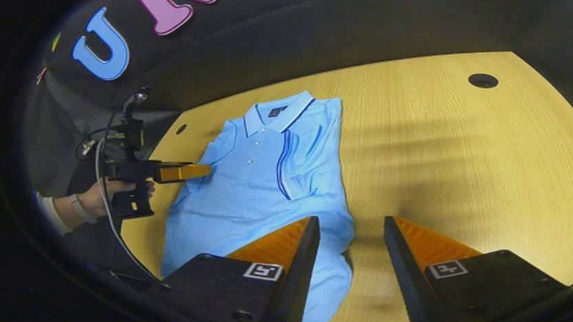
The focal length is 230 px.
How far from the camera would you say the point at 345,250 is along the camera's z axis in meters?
0.244

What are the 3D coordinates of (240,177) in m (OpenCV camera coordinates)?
(-0.091, 0.036, 0.422)

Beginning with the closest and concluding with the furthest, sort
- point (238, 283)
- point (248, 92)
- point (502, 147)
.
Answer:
point (238, 283), point (502, 147), point (248, 92)

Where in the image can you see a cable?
(114,225)

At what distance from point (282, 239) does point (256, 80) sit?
57.0 centimetres

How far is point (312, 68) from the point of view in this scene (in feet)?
1.682

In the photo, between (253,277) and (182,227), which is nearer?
(253,277)

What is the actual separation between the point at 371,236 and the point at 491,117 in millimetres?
273

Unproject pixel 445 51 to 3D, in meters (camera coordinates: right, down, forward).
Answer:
(0.352, -0.286, 0.345)

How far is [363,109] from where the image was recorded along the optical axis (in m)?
0.367

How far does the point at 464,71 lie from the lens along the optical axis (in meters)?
0.294

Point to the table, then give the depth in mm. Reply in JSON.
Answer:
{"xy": [491, 170], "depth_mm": 186}

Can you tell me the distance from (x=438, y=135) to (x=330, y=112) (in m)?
0.195

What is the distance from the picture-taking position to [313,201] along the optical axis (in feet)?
1.007

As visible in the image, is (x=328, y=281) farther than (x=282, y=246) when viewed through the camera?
Yes

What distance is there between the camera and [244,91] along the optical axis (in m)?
0.649

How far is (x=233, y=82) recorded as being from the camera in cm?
61.2

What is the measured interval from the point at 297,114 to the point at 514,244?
436mm

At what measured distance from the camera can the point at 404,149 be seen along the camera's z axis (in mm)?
279
